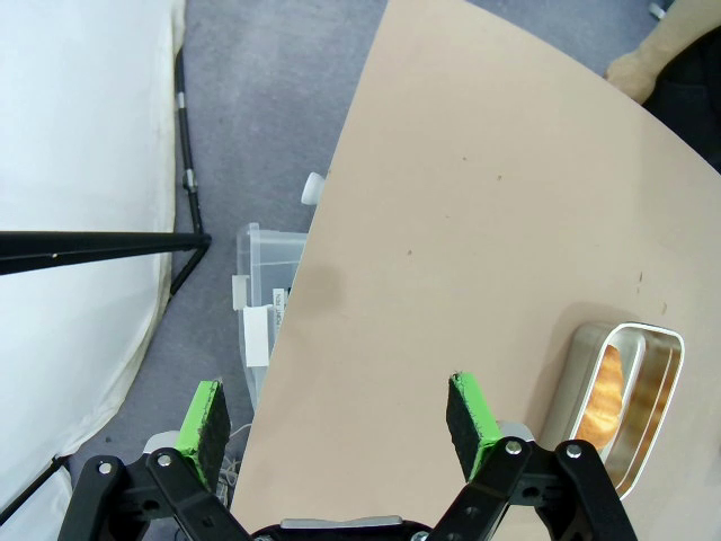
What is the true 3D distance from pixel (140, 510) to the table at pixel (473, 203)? 29.0 centimeters
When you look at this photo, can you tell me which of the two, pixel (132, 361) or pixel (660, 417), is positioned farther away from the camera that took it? pixel (132, 361)
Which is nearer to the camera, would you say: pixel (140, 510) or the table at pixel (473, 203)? pixel (140, 510)
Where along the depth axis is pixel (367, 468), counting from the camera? 31.9 centimeters
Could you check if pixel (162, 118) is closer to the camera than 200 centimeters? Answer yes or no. yes
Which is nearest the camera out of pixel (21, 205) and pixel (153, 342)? pixel (21, 205)
